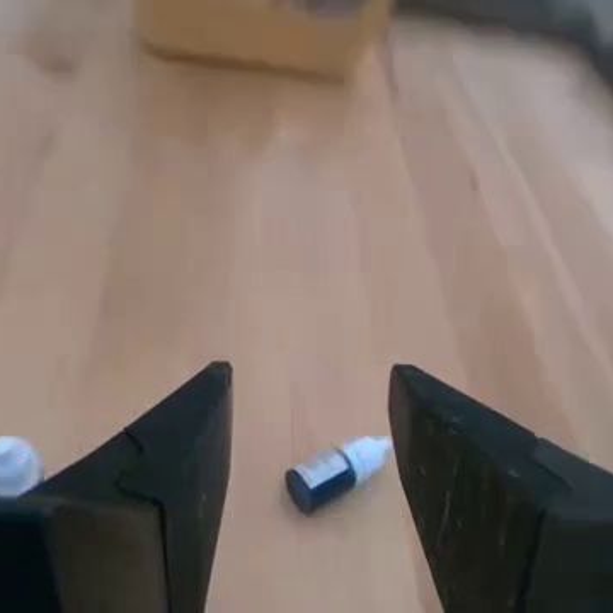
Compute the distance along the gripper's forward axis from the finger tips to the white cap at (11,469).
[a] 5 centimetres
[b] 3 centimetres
[a] 5 centimetres
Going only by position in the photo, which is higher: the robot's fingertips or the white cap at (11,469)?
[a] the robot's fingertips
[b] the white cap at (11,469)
[a] the robot's fingertips
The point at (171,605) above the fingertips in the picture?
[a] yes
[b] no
[b] no
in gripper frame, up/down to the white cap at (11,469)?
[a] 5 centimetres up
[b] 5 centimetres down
[b] 5 centimetres down
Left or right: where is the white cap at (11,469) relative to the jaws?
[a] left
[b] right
[a] left
